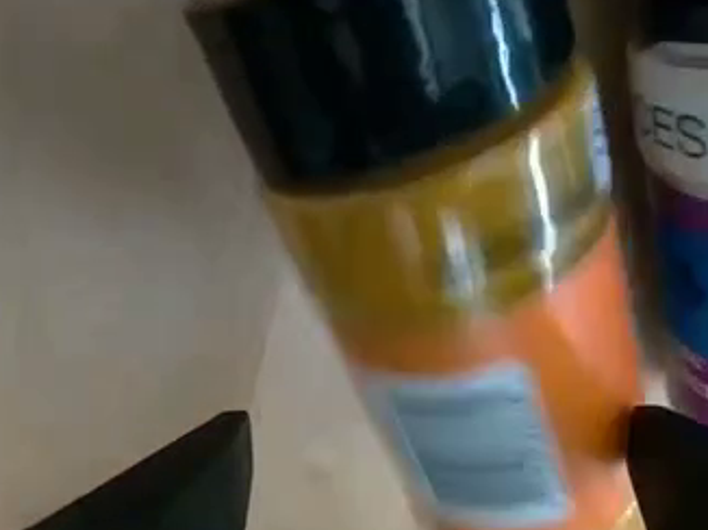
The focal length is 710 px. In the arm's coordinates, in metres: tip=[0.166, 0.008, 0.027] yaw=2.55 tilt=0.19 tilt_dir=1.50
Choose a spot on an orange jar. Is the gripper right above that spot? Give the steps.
Orange jar: at (465, 307)
Spot straight below the gripper: (431, 446)
Gap right in the image: about 0.001 m
Gap up in the image: about 0.029 m
Image right, in the arm's axes = (cos(yaw), sin(yaw)) = (cos(2.55), sin(2.55)) = (-0.830, 0.558)
Image up, in the arm's axes = (-sin(yaw), cos(yaw)) = (-0.558, -0.830)
Move = gap right * image right + gap up * image up = 0.001 * (-0.830, 0.558) + 0.029 * (-0.558, -0.830) = (-0.017, -0.024) m
Target = tip + move = (0.166, 0.008) + (-0.017, -0.024) = (0.149, -0.016) m
Distance to move = sqrt((-0.017)^2 + (-0.024)^2) = 0.029 m
Lined up (within 0.02 m)? 0.029 >= 0.02, so no
